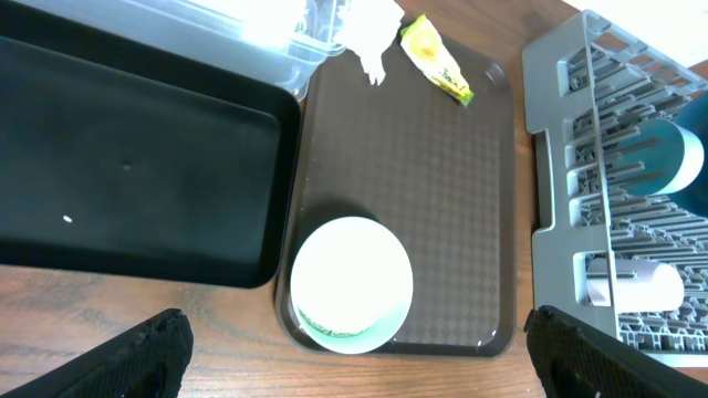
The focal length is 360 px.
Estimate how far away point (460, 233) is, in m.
0.44
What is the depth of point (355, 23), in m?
0.41
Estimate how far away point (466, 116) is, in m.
0.49
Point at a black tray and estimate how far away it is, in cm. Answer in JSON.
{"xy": [151, 139], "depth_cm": 31.5}
